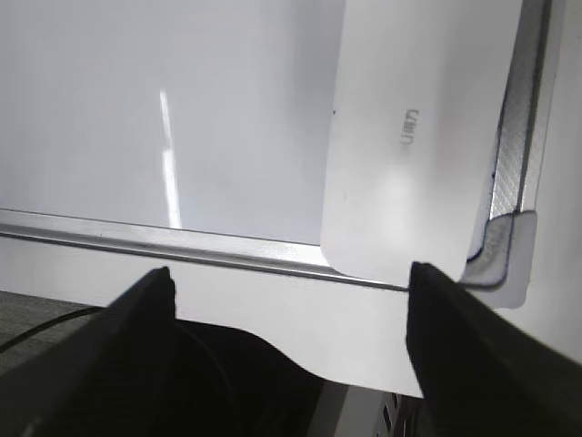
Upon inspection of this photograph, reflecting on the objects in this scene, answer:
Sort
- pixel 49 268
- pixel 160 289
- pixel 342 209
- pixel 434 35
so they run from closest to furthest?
pixel 160 289
pixel 434 35
pixel 342 209
pixel 49 268

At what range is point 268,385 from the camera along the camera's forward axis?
0.904 ft

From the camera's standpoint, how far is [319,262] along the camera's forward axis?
235mm

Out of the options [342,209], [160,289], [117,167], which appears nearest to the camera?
[160,289]

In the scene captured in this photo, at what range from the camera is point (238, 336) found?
0.272m

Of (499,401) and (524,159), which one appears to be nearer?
(499,401)

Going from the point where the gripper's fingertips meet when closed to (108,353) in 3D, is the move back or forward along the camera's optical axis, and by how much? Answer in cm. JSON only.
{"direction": "back", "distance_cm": 4.0}

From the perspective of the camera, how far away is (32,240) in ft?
0.969

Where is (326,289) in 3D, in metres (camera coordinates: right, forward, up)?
(0.019, 0.249, -0.049)

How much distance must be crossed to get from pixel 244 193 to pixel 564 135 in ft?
0.505

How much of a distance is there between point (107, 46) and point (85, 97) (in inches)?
1.29

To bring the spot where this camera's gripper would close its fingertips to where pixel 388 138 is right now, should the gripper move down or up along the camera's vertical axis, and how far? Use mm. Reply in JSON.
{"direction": "up", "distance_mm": 50}

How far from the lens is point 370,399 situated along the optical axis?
0.265 metres

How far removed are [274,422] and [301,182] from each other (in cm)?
15.6

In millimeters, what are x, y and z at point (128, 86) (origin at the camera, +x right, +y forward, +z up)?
(-90, 247, 63)

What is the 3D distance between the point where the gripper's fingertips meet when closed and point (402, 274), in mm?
86

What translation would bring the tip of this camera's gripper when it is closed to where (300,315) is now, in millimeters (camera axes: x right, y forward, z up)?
(5, 138, -40)

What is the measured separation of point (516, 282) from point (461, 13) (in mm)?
119

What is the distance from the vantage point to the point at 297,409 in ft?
0.898

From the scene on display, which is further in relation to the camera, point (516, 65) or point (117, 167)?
point (117, 167)

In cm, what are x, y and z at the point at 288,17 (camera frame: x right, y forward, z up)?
(-0.2, 21.2, 8.7)

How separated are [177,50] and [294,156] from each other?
0.269 feet

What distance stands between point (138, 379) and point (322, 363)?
0.183 meters

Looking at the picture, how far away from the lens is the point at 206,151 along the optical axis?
0.795 feet

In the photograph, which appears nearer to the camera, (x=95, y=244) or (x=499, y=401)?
(x=499, y=401)

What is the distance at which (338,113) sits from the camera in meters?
0.181

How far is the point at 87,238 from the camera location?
281 millimetres
